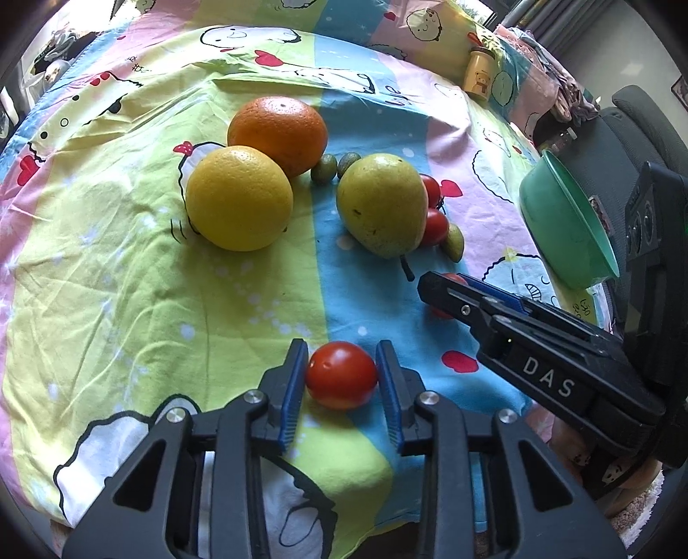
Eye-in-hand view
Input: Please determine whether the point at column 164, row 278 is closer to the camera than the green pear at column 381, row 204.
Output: Yes
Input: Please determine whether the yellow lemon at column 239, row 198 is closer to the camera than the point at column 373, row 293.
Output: Yes
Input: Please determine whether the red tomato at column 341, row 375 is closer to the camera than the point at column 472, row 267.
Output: Yes
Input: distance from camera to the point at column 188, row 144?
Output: About 11.8 cm
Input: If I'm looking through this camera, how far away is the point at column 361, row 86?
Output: About 24.2 cm
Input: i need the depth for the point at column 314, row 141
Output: About 13.8 cm
